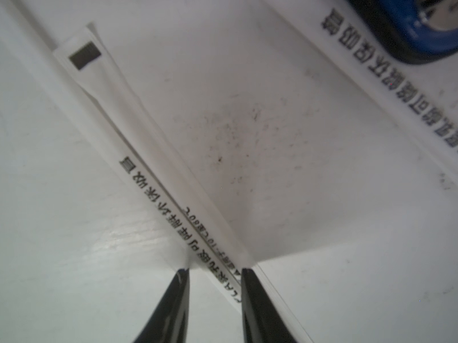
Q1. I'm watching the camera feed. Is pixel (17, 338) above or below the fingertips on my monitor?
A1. below

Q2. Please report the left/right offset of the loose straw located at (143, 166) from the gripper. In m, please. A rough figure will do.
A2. left by 0.03 m

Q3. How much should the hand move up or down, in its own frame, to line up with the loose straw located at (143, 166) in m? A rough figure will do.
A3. up by 0.05 m

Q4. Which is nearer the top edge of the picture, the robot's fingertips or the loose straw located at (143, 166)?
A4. the loose straw located at (143, 166)

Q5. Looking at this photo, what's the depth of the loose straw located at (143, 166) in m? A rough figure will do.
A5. 0.08 m

